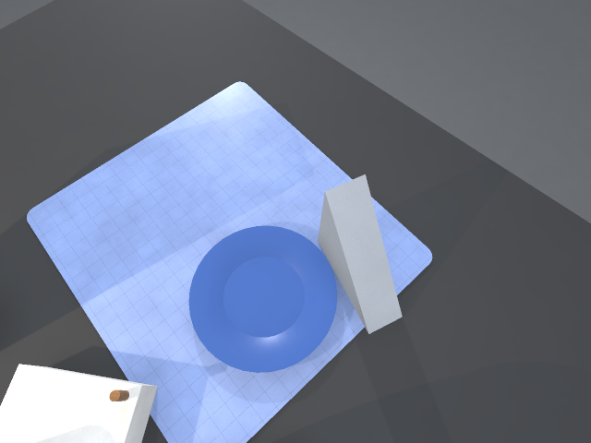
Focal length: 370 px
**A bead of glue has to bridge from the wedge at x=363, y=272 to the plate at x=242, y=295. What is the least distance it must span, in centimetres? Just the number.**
0.4

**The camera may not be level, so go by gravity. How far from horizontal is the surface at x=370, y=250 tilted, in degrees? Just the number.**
44

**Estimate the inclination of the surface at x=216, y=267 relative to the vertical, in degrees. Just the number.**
76

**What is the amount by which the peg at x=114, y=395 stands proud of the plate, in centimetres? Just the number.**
2.0

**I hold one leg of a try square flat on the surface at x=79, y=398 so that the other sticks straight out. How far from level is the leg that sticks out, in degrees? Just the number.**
90

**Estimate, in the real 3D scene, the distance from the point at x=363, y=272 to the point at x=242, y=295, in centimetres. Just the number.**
13.8

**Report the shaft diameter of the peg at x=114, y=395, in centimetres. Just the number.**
0.9

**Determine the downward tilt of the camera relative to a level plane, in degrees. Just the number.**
65

